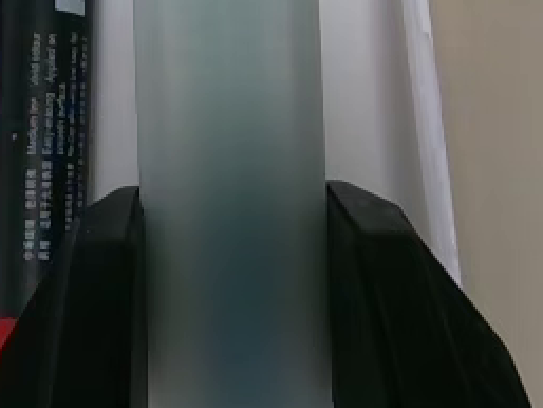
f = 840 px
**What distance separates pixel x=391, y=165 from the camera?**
~146 mm

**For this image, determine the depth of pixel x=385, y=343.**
~84 mm

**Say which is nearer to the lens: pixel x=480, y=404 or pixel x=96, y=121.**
pixel x=480, y=404

